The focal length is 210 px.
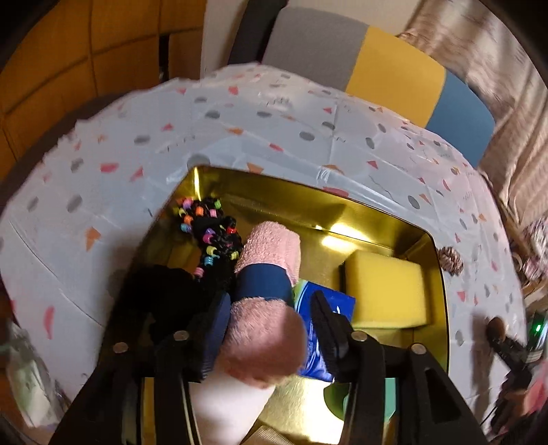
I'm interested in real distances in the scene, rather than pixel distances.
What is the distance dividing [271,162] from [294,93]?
307 millimetres

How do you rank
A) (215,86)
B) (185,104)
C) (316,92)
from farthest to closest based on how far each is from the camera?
(316,92)
(215,86)
(185,104)

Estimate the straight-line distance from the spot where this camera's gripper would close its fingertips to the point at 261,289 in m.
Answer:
0.006

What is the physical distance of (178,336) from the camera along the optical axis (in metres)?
0.074

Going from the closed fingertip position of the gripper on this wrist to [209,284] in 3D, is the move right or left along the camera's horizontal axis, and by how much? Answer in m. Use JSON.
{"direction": "left", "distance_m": 0.044}

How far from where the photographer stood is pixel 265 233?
16.1cm

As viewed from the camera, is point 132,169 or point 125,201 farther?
point 132,169

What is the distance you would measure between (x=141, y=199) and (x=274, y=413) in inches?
10.14

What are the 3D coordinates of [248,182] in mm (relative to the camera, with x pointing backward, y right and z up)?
(-199, -20, 55)

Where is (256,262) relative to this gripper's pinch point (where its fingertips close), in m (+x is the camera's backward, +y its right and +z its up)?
(-0.013, -0.009, 0.019)

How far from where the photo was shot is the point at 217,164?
9.94 inches

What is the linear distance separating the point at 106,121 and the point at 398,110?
98.2 centimetres

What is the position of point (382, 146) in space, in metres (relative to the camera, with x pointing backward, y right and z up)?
(-0.402, 0.262, 0.214)

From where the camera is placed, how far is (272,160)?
27.5cm

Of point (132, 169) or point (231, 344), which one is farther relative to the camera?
point (132, 169)

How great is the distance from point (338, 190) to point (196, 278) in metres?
0.213

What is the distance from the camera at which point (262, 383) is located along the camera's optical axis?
0.096 metres

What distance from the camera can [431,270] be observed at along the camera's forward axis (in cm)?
17.9

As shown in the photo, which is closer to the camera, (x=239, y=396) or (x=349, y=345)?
(x=349, y=345)

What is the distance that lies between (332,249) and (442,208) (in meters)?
0.333

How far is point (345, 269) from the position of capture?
190mm

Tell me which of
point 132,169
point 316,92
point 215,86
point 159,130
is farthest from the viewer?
point 316,92

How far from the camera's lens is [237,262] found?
0.502 feet

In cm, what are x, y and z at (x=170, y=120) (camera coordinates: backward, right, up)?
(-30.6, -18.0, 21.4)

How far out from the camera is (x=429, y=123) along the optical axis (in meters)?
0.599

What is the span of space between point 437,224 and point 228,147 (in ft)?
1.265

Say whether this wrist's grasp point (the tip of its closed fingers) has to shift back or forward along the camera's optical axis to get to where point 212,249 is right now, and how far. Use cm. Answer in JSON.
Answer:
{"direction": "forward", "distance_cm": 2.5}
